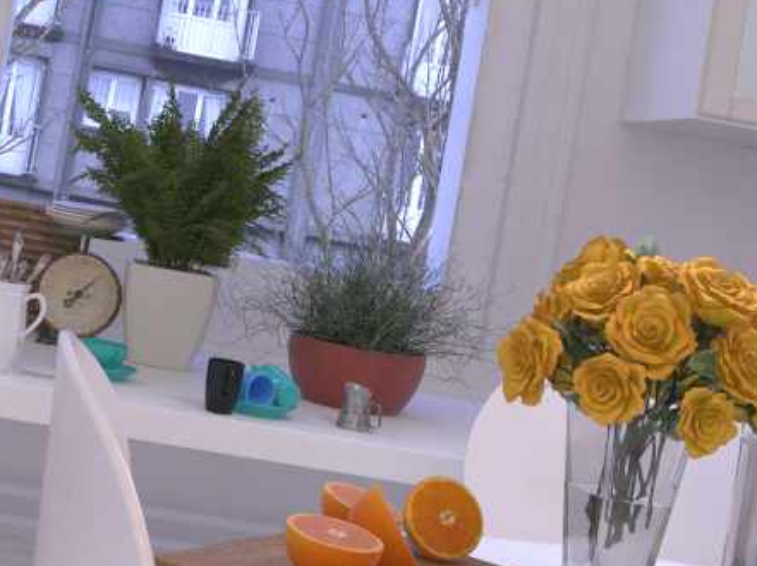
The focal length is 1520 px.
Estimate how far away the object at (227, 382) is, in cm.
226.6
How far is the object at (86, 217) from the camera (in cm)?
282.2
